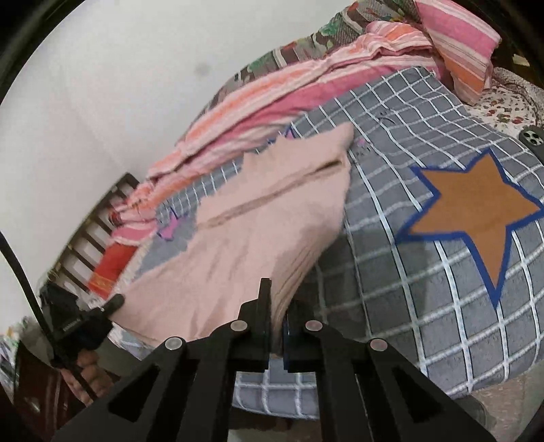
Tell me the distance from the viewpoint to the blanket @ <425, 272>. 14.5 centimeters.
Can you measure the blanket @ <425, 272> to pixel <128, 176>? 161.5 centimeters.
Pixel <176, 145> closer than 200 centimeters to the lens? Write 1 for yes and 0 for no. 1
